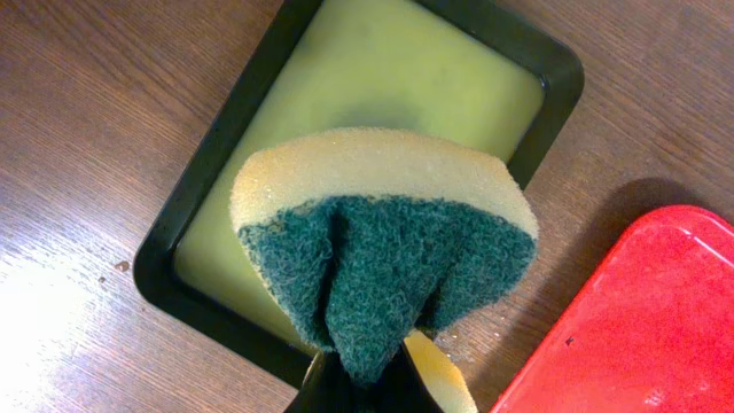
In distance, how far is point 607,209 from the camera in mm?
273

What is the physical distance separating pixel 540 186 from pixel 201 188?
241 mm

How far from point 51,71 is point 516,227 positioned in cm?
34.0

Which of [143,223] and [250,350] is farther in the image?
[143,223]

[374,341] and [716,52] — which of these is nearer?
[374,341]

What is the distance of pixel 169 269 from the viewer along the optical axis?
0.263m

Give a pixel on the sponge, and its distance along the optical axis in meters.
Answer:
[384,218], 0.059 meters

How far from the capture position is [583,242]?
27.4 cm

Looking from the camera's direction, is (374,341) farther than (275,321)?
No

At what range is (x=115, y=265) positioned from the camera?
0.882ft

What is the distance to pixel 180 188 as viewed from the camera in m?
0.233

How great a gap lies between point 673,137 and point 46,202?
46.3 cm

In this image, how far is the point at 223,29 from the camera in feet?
0.878

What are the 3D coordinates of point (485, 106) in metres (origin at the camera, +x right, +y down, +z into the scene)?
(0.084, -0.073, 0.266)

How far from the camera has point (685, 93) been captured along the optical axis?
27.3cm

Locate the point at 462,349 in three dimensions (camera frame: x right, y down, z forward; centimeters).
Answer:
(7.0, 10.5, 27.4)

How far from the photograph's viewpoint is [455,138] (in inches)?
10.50
